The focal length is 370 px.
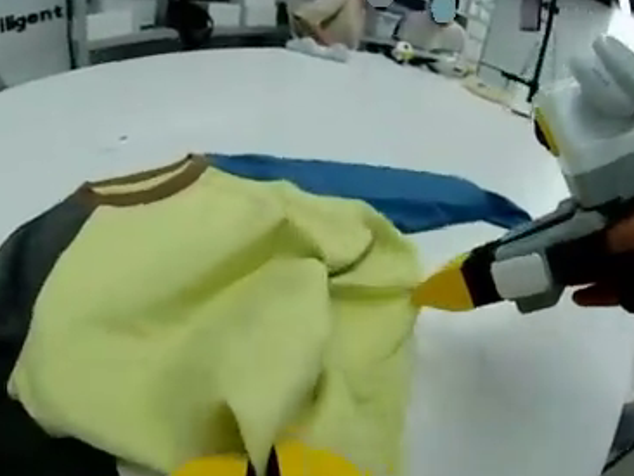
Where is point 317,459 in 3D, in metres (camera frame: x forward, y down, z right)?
(0.090, 0.062, 0.002)

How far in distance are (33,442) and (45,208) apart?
24.2 cm

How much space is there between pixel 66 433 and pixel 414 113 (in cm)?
76.2

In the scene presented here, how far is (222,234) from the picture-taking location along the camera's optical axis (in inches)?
10.78

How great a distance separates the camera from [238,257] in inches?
9.42

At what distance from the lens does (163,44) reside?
199.1 cm

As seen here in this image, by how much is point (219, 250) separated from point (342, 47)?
1.01m

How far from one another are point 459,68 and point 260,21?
57.62 inches

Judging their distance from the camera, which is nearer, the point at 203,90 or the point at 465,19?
the point at 203,90

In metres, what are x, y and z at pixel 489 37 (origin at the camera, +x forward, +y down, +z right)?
(3.924, -2.665, 2.330)

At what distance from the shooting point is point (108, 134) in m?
0.43

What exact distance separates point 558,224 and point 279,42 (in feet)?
8.84

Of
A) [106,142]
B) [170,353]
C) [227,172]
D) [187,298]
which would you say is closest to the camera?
[170,353]

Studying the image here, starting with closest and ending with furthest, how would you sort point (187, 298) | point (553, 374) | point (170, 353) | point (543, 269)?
point (543, 269) < point (170, 353) < point (187, 298) < point (553, 374)

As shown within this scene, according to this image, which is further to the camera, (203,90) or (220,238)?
(203,90)

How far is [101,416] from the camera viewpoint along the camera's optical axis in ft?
0.47

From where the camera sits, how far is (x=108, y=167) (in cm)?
35.8

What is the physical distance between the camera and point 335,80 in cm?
82.0

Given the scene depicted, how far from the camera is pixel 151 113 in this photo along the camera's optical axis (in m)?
0.50

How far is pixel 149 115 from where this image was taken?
0.49m

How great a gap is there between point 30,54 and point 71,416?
8.506ft

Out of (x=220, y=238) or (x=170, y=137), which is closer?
(x=220, y=238)

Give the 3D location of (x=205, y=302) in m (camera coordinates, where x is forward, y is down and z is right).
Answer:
(0.221, 0.040, -0.070)
